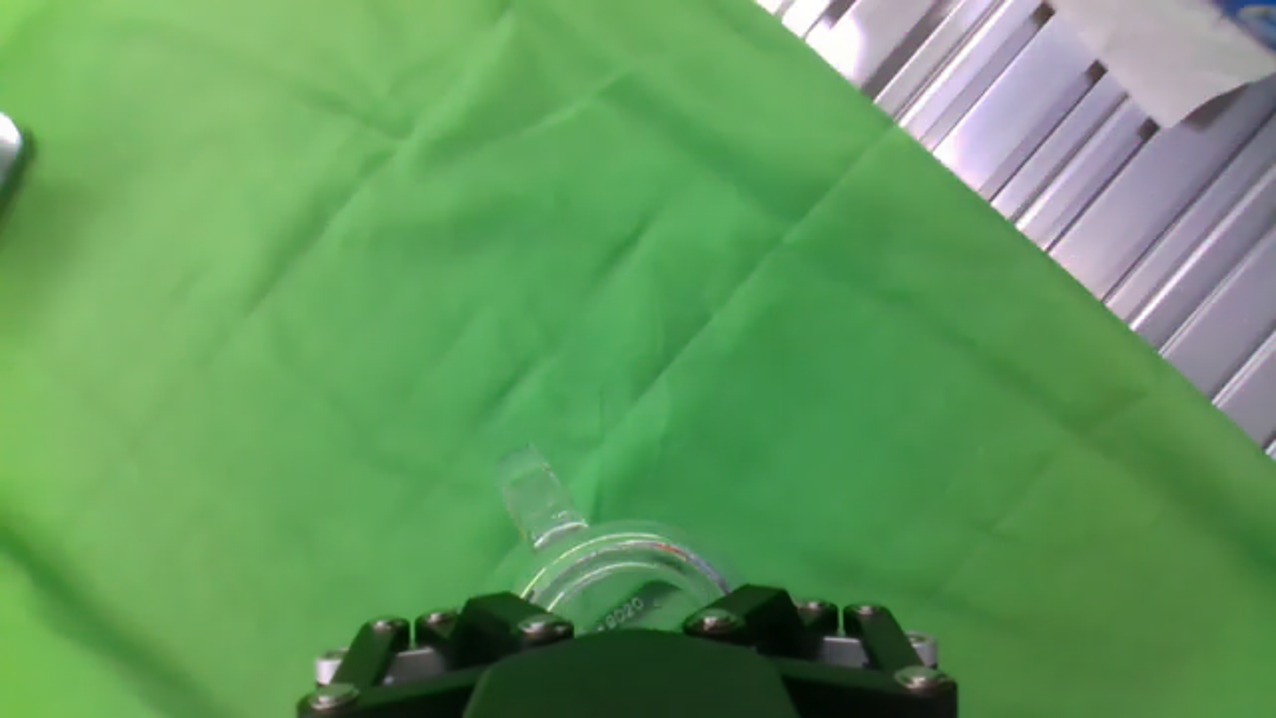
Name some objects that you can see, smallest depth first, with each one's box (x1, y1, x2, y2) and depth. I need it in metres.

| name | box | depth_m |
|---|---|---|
| white paper | [1051, 0, 1276, 128] | 0.440 |
| green cloth | [0, 0, 1276, 718] | 0.463 |

